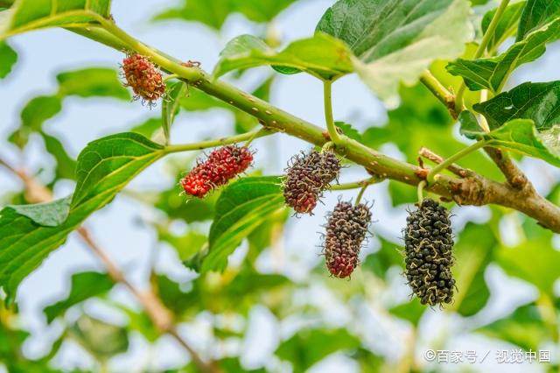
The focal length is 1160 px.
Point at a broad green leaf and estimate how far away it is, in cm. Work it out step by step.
Location: (292, 56)
Endpoints: (220, 54), (348, 56)
Apparent size = sqrt((348 - 220)^2 + (56 - 54)^2) = 128 px
Real size: about 3.0 cm
Depth = focal length * real size / apparent size = 1160 * 3.0 / 128 = 27.2 cm
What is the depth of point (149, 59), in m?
0.297
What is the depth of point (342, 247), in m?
0.309
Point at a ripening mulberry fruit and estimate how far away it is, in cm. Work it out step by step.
Location: (430, 253)
Endpoints: (426, 198), (433, 305)
Apparent size = sqrt((433 - 426)^2 + (305 - 198)^2) = 107 px
Real size: about 2.8 cm
Depth = focal length * real size / apparent size = 1160 * 2.8 / 107 = 30.4 cm
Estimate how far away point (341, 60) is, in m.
0.269
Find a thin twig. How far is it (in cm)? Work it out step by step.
Location: (441, 160)
Endpoints: (420, 150), (470, 175)
Apparent size = sqrt((470 - 420)^2 + (175 - 150)^2) = 56 px
Real size: about 1.6 cm
Depth = focal length * real size / apparent size = 1160 * 1.6 / 56 = 33.1 cm
